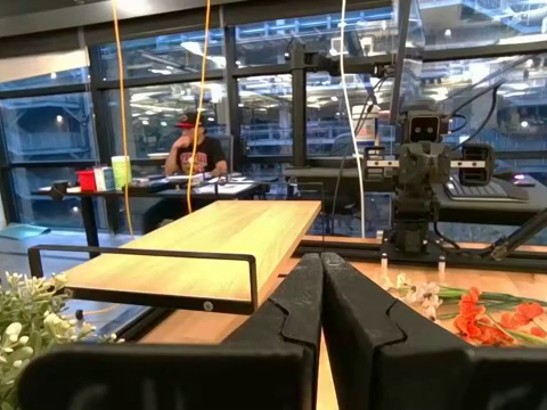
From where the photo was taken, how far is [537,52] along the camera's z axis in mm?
2783

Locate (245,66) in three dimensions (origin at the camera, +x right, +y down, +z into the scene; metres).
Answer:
(-0.245, -1.218, 3.258)

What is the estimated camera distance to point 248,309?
0.282 metres

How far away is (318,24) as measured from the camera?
10.049ft

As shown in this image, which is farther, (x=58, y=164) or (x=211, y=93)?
(x=58, y=164)

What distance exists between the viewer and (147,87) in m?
3.445

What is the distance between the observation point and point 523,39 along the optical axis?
2817 millimetres

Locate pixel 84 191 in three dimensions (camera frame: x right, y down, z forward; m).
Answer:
(-1.190, -0.082, 2.332)

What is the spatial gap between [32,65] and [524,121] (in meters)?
4.440

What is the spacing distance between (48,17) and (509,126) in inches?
163.68

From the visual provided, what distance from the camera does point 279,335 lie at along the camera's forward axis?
6.1 centimetres

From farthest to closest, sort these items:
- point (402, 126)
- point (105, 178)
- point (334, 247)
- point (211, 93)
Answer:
point (211, 93) > point (105, 178) > point (334, 247) > point (402, 126)

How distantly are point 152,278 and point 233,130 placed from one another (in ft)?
10.237

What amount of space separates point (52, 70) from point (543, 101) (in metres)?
4.312

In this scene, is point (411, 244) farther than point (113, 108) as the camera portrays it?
No

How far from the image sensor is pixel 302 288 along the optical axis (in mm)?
81

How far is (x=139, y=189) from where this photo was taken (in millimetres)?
2272

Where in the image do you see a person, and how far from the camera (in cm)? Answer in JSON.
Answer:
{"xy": [209, 153], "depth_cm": 302.2}
